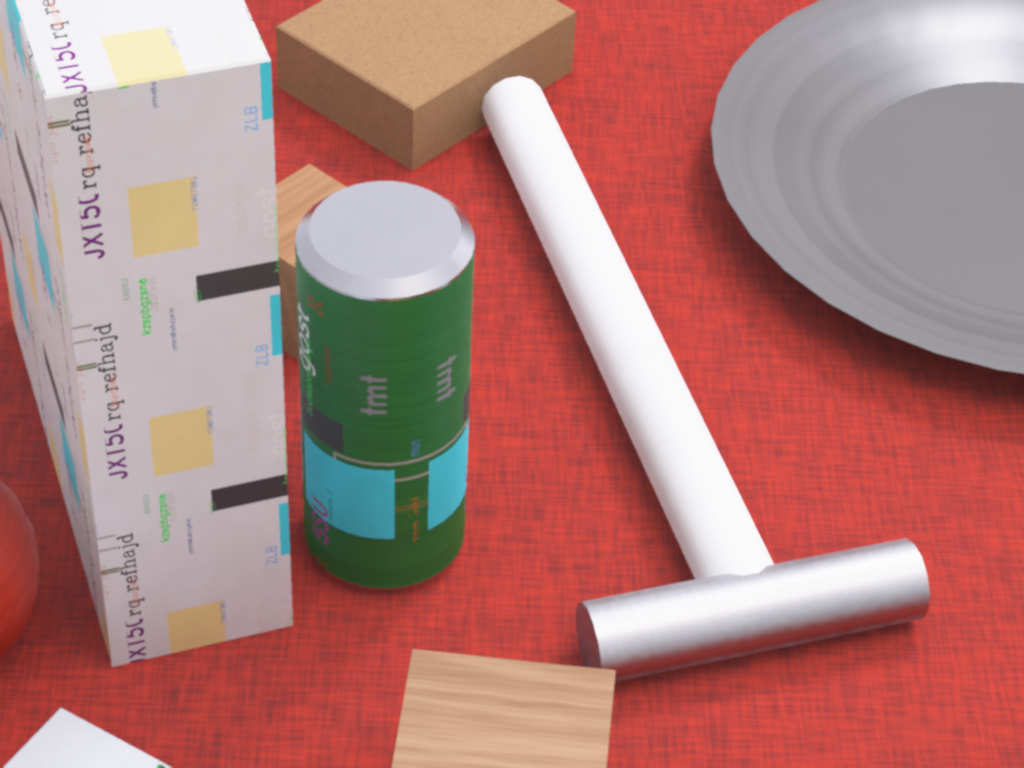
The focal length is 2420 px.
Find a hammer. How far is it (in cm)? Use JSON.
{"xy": [679, 455], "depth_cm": 80.4}
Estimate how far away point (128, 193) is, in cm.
63.6
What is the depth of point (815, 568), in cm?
76.6
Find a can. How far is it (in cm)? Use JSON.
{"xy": [384, 381], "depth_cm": 71.9}
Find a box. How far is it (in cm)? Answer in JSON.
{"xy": [152, 305], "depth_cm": 66.5}
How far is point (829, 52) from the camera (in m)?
0.990
